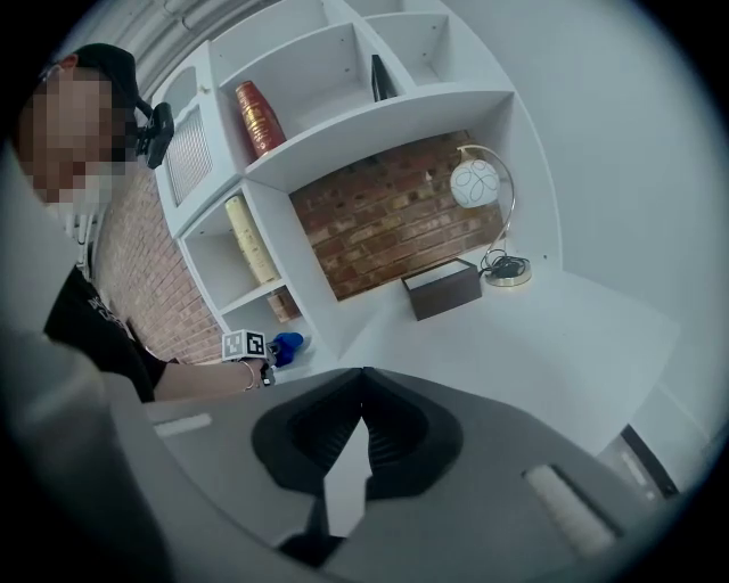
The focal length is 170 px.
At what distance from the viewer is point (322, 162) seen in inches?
16.56

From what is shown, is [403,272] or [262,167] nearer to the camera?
[262,167]

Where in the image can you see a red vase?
(259, 117)

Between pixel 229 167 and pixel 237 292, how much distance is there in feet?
1.27

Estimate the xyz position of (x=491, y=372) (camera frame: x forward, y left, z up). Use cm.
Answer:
(24.0, -21.9, -15.0)

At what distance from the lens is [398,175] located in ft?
1.85

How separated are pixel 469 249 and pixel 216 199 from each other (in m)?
0.85

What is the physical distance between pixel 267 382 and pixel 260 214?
0.41 metres

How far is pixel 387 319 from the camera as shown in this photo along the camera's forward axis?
54.5cm

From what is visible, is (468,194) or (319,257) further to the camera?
(319,257)

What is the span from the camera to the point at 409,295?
0.45 meters

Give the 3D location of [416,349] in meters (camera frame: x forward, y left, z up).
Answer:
(0.380, -0.121, -0.147)

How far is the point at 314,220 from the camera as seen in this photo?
0.62 metres

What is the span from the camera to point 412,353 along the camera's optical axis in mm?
370

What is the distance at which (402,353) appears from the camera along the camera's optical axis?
1.261ft

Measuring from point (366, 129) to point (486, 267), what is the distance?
21.07 inches

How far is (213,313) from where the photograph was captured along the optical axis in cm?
41.4

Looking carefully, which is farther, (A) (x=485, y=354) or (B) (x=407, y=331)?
(B) (x=407, y=331)
